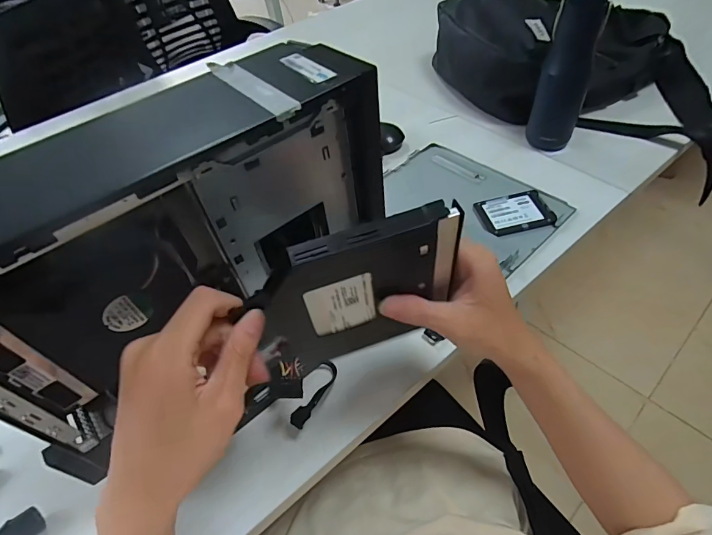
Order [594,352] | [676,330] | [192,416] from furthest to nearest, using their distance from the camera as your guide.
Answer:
[594,352] > [676,330] > [192,416]

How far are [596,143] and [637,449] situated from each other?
1.710ft

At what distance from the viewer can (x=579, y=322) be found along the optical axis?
136.7cm

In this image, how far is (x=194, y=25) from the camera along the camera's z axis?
5.908 feet

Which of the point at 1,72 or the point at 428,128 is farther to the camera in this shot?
the point at 1,72

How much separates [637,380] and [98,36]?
1778mm

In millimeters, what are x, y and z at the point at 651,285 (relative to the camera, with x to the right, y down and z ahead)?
(916, 56, 1236)

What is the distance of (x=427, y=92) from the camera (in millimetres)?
845

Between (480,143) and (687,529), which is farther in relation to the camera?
(480,143)

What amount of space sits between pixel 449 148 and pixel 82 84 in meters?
0.968

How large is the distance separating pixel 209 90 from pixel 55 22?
3.354ft

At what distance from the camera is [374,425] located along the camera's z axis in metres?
0.424

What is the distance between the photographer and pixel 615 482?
32.7 cm

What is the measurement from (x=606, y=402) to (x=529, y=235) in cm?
90.0

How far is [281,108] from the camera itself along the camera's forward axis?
26.2cm

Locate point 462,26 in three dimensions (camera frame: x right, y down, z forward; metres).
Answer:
(0.198, -0.444, 0.768)

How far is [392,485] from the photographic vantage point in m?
0.448

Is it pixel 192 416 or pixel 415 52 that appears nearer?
pixel 192 416

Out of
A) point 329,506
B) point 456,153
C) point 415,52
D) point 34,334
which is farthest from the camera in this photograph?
point 415,52

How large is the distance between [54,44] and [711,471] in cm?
194.7

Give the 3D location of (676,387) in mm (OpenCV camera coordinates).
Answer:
(887, 331, 1087)

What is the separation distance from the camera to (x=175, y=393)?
0.226m

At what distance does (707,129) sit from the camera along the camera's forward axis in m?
0.687
